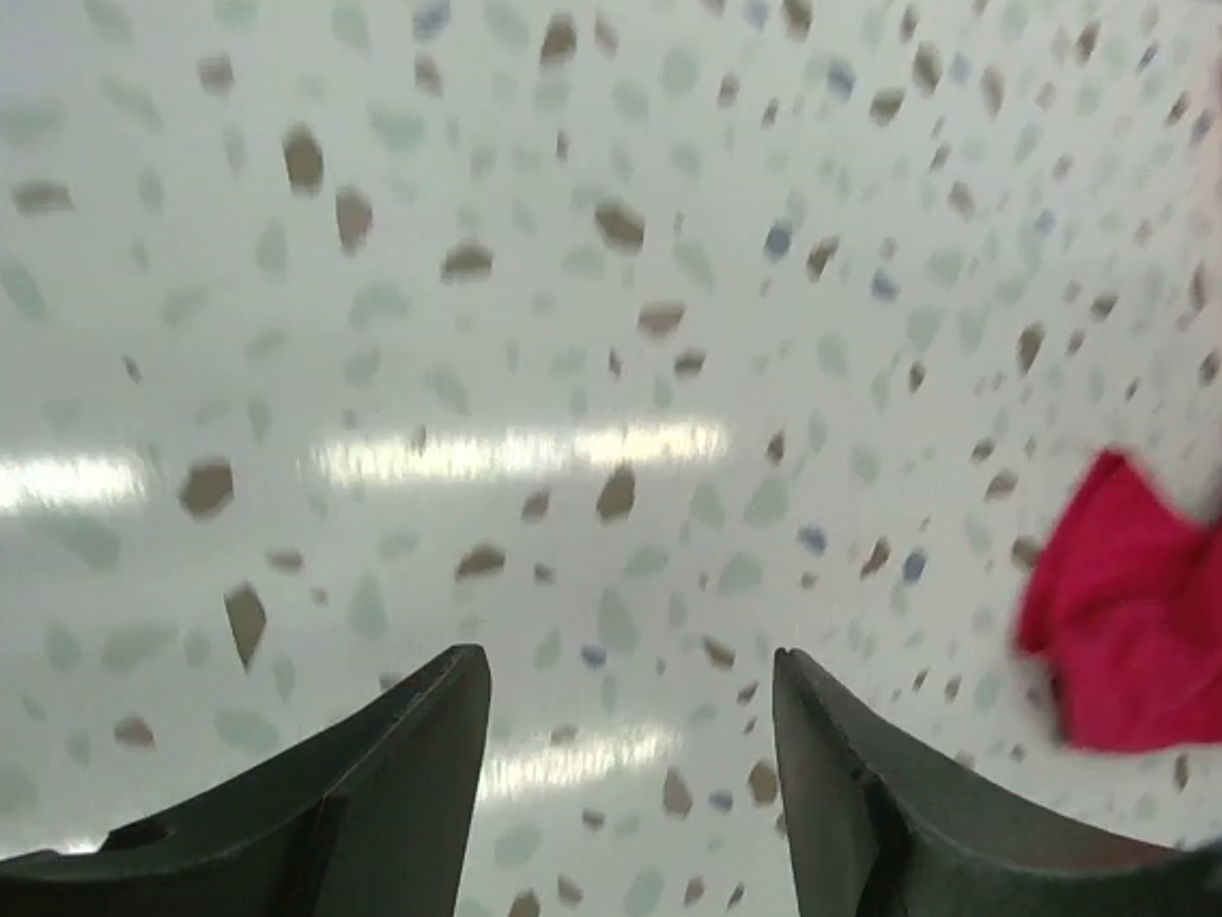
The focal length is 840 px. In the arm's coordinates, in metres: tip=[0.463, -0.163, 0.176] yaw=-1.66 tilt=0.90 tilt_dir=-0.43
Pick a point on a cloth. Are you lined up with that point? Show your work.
Cloth: pixel (1184, 633)
Spot straight below the gripper: (463, 588)
Offset right in the picture ≈ 0.375 m
Offset up in the picture ≈ -0.034 m
Picture right, in the arm's axes = (cos(yaw), sin(yaw)) = (cos(-1.66), sin(-1.66)) = (-0.089, -0.996)
Picture up, in the arm's axes = (-sin(yaw), cos(yaw)) = (0.996, -0.089)
Move = offset right × picture right + offset up × picture up = 0.375 × (-0.089, -0.996) + (-0.034) × (0.996, -0.089) = (-0.067, -0.370) m
Goal = tip + move = (0.463, -0.163) + (-0.067, -0.370) = (0.396, -0.533) m
Distance to move = √((-0.067)² + (-0.370)²) = 0.376 m
Lined up (within 0.02 m)? 0.376 ≥ 0.02, so no
